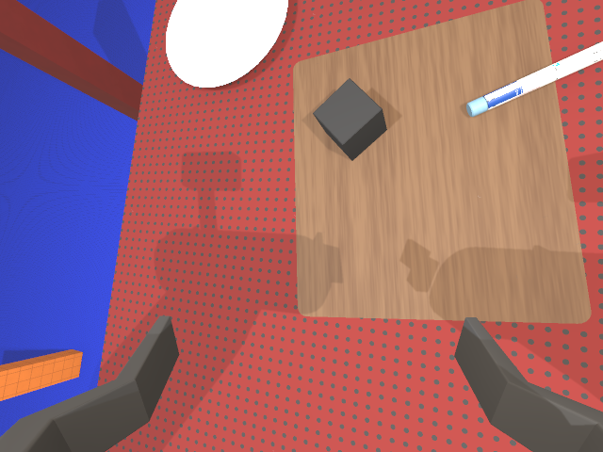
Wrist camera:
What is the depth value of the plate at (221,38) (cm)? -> approx. 43.0 cm
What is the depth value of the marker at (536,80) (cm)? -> approx. 28.1 cm
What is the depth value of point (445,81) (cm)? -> approx. 32.2 cm
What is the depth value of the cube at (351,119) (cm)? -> approx. 30.0 cm
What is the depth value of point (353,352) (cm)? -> approx. 31.8 cm
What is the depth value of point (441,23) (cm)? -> approx. 33.1 cm
